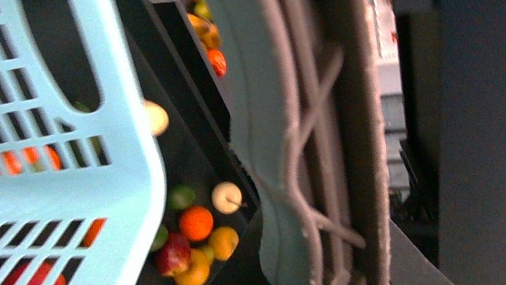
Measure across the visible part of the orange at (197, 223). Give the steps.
Physical span ≈ 8.4 cm
Opposite edges: (184, 211), (209, 235)
Apparent span = sqrt((209 - 184)^2 + (235 - 211)^2) = 35 px
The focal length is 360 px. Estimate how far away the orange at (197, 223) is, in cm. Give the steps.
Depth = focal length * physical span / apparent span = 360 * 8.4 / 35 = 86.4 cm
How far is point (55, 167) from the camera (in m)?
0.246
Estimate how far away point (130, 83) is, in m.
0.240
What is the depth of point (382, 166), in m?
0.065
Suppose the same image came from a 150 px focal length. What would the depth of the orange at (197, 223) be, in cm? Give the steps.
Depth = focal length * physical span / apparent span = 150 * 8.4 / 35 = 36.0 cm
